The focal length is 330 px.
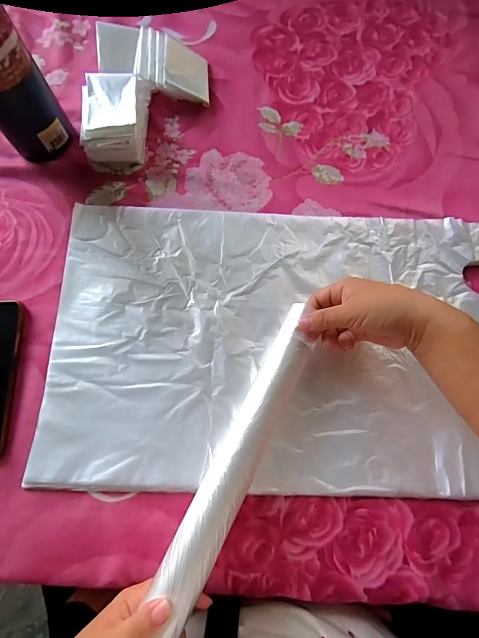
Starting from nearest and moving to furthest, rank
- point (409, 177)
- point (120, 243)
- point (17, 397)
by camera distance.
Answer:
point (17, 397) < point (120, 243) < point (409, 177)

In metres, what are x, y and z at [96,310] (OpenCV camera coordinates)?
(-0.159, -0.010, 0.368)

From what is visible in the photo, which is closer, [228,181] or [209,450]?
[209,450]

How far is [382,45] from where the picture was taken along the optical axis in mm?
491

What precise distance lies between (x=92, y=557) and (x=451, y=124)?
2.179 ft

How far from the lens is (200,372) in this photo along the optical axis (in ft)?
1.15

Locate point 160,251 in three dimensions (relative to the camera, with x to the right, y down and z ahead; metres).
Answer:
(-0.092, -0.079, 0.387)

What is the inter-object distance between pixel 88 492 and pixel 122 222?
29.5cm

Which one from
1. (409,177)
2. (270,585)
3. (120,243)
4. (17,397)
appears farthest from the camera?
(409,177)

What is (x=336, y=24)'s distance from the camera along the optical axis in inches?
19.69

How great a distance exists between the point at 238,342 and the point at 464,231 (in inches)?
11.82

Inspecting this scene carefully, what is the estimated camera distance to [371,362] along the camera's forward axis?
0.36 m

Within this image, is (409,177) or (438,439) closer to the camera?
(438,439)

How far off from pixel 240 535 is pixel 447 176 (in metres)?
0.49

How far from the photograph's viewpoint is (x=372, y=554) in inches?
12.30

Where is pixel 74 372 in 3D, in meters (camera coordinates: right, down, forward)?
(-0.174, 0.057, 0.350)

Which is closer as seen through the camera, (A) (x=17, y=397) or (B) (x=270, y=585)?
(B) (x=270, y=585)

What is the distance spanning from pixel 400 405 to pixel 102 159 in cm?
45.2

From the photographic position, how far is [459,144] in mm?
443

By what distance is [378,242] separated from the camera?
15.53 inches

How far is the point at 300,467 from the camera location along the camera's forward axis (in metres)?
0.33

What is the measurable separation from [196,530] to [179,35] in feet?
2.07

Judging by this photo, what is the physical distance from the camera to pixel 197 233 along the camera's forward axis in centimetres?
39.2
